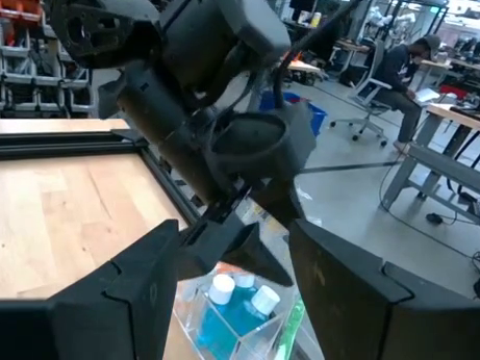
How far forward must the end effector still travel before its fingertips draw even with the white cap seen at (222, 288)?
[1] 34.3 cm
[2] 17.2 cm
[2] 17.2 cm
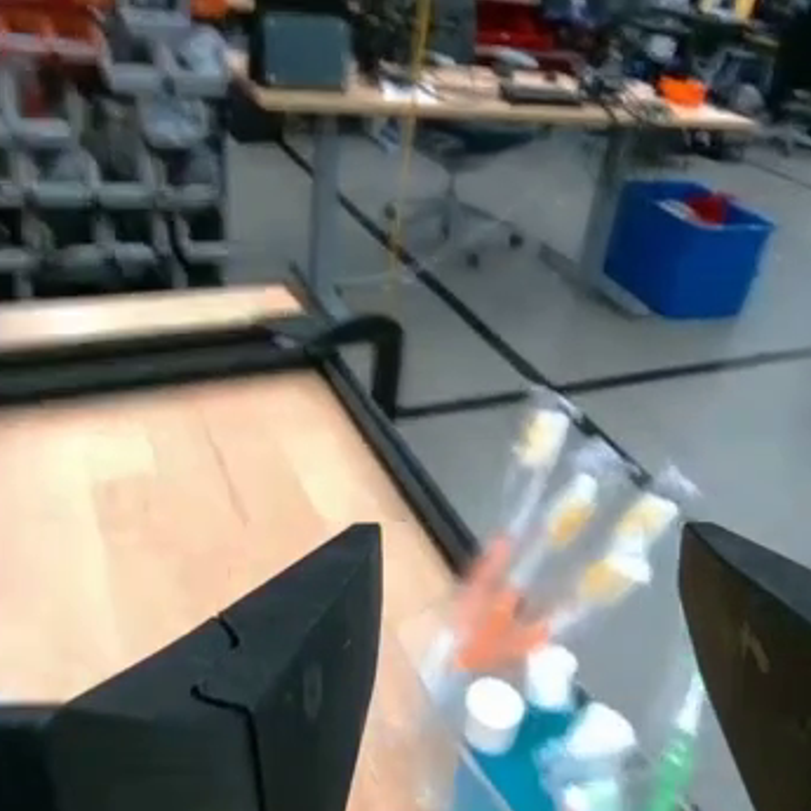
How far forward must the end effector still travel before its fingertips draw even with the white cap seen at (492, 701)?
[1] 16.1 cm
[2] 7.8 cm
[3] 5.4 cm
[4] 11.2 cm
[1] 16.1 cm
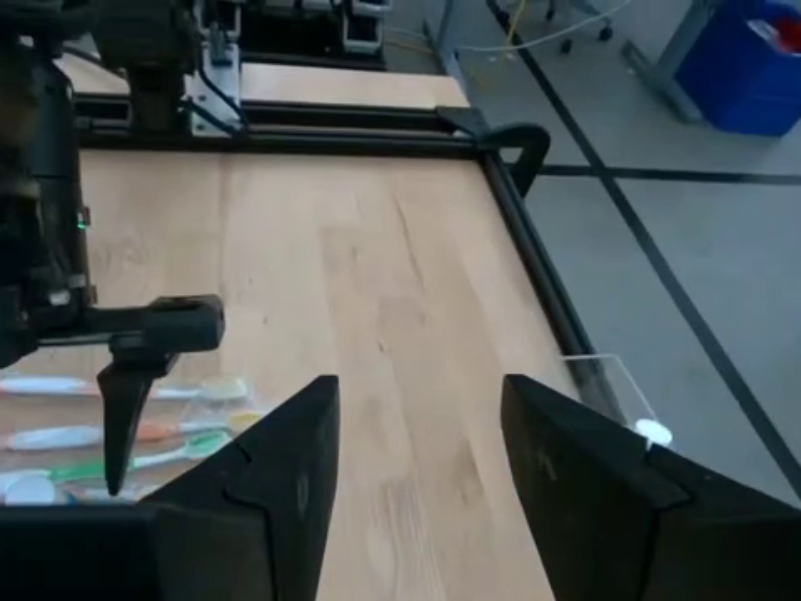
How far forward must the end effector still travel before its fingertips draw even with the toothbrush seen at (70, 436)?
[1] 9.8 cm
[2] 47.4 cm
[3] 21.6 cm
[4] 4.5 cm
[3] 21.6 cm
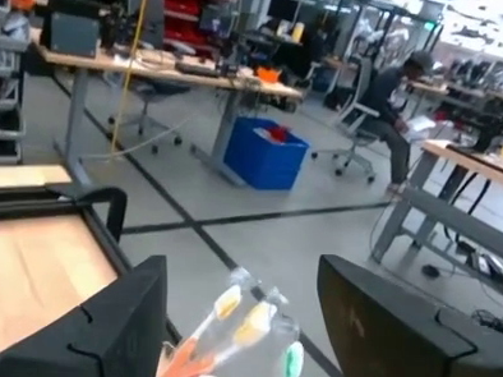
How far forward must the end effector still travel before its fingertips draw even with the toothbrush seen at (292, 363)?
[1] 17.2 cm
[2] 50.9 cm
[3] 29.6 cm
[1] 17.2 cm
